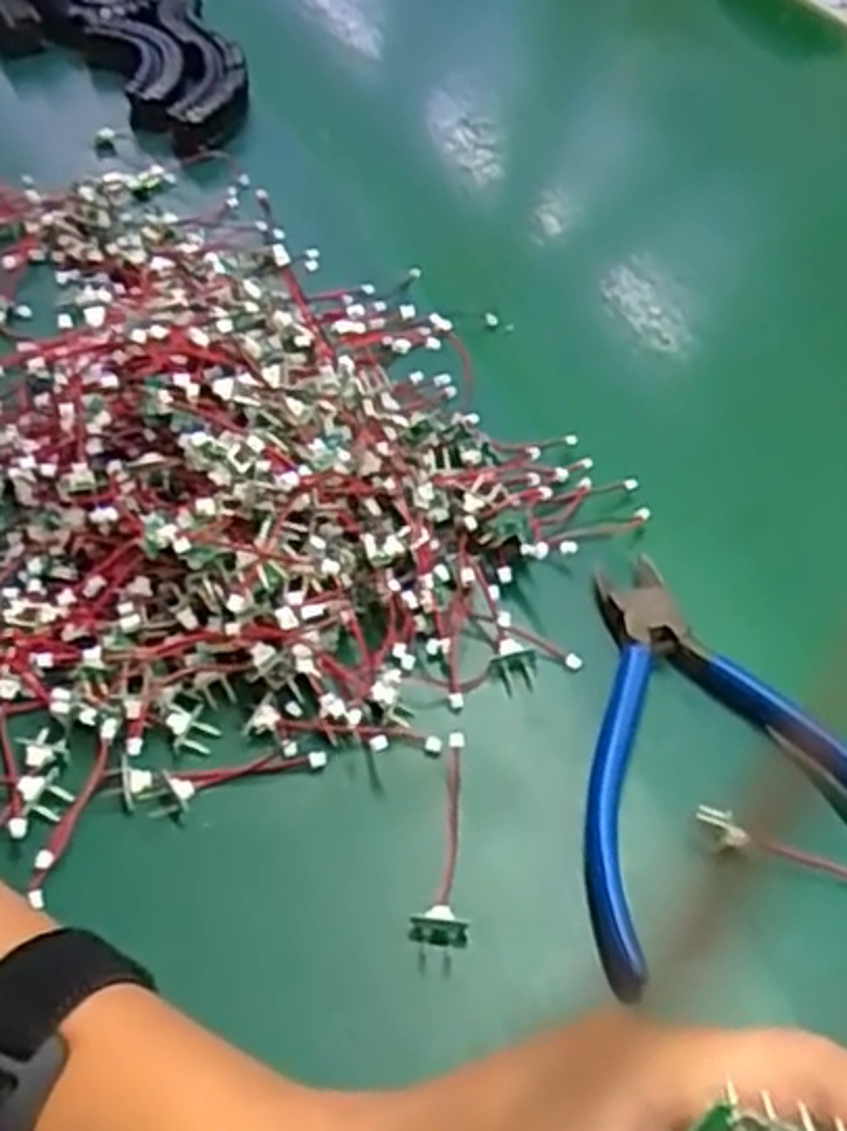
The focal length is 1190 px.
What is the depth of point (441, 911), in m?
0.339
